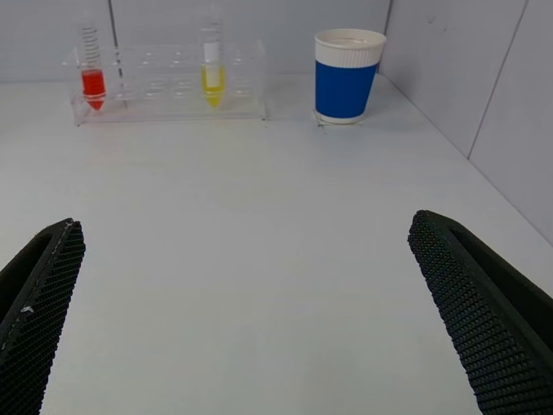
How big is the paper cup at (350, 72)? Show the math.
Actual span ≈ 10.9 cm
Opposite edges: (350, 29), (350, 122)
Span in pixels = 122 - 29 = 93 px
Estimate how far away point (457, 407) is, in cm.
23.2
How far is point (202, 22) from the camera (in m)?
0.627
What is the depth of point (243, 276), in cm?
31.8
